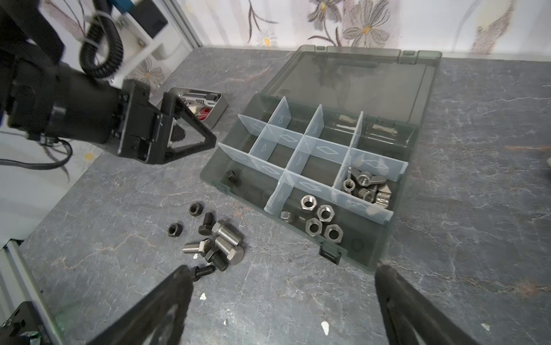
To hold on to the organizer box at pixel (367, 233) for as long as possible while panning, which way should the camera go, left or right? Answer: right
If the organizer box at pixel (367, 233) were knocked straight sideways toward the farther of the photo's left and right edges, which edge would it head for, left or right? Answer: left
